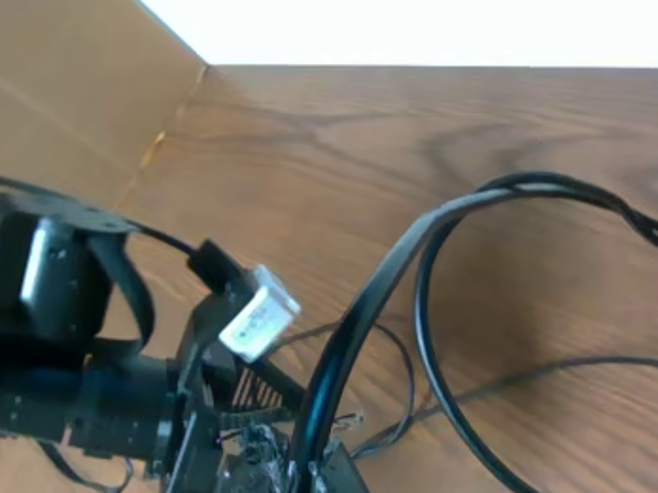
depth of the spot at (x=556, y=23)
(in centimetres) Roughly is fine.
From the viewpoint of this photo, the spot at (x=556, y=23) is 53 centimetres away.

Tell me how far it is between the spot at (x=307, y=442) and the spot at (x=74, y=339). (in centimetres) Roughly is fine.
The spot at (x=307, y=442) and the spot at (x=74, y=339) sit about 24 centimetres from each other.

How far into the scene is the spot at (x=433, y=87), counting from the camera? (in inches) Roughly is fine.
The spot at (x=433, y=87) has a depth from the camera of 26 inches.

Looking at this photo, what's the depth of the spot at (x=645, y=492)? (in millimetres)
The depth of the spot at (x=645, y=492) is 380 millimetres.

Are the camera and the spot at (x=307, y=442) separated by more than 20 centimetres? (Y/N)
N

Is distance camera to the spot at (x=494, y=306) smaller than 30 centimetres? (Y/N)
N

